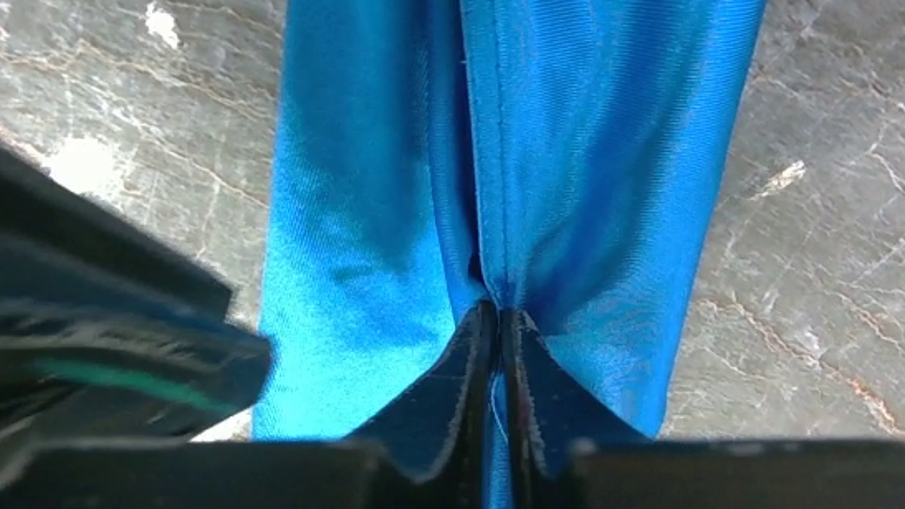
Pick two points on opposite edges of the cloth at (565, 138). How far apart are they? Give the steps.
Actual size ≈ 9.1 cm
Edge pixels: (280, 117), (726, 151)
Apparent size = √((726 − 280)² + (151 − 117)²) = 447 px
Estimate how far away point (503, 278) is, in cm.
14.1
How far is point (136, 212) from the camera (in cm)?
15.0
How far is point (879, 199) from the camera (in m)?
0.143
